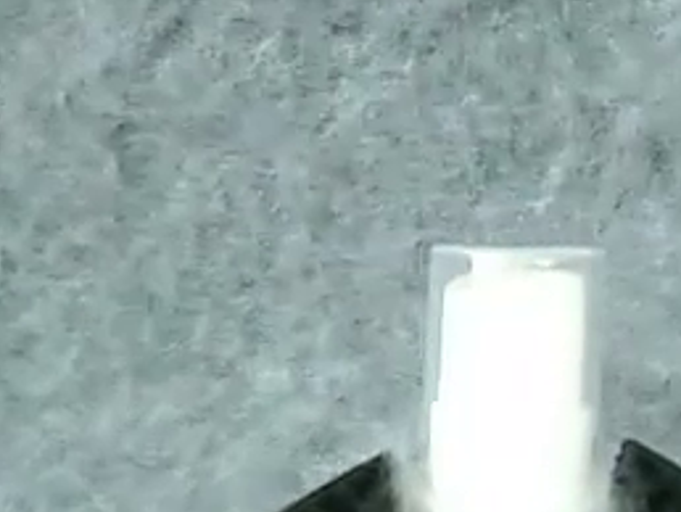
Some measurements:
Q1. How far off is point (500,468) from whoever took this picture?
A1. It's roughly 4.3 inches from the lens.

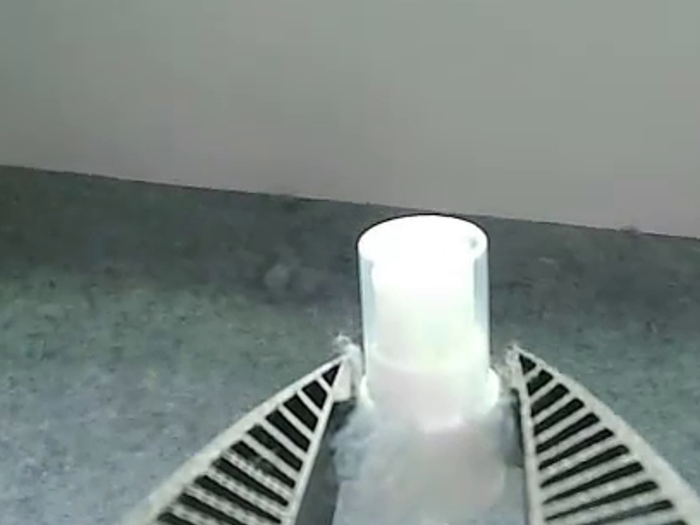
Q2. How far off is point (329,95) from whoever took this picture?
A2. It's roughly 19.1 inches from the lens.

